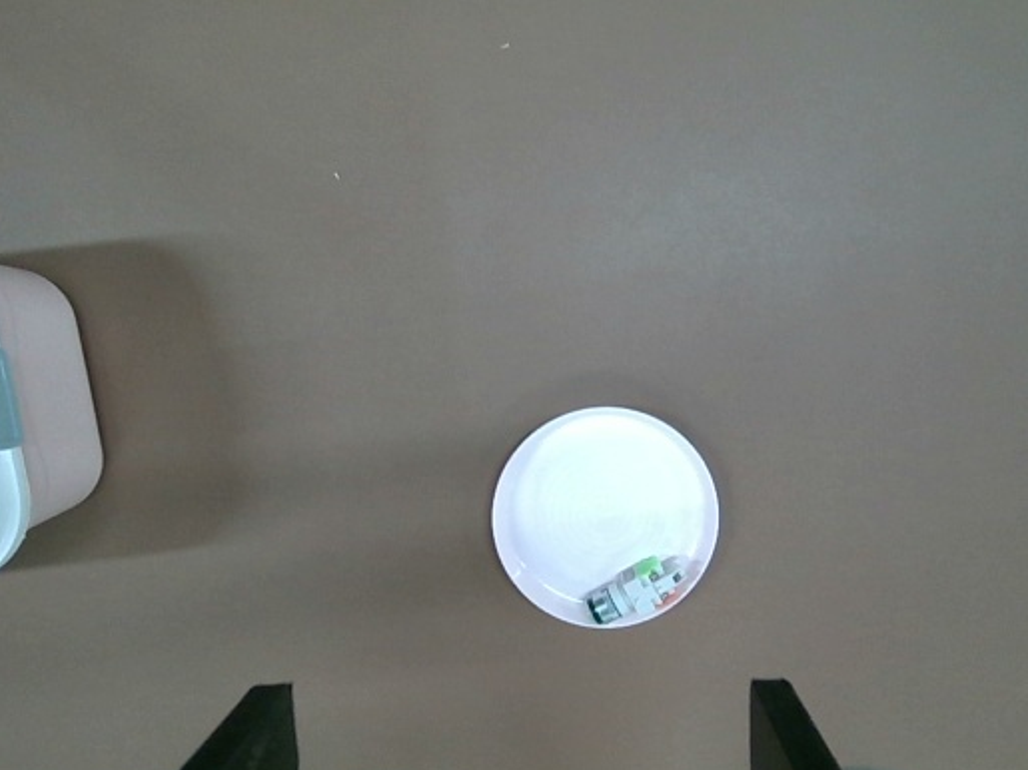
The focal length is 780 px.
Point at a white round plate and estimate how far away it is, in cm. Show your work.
Location: (589, 483)
Endpoints: (492, 517), (719, 517)
Size in the image = 719 - 492 = 227 px
True size ~ 18.8 cm
Distance = focal length * true size / size in the image = 780 * 18.8 / 227 = 64.6 cm
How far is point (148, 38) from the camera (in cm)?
60.2
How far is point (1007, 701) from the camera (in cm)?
66.8
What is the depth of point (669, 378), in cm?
63.4
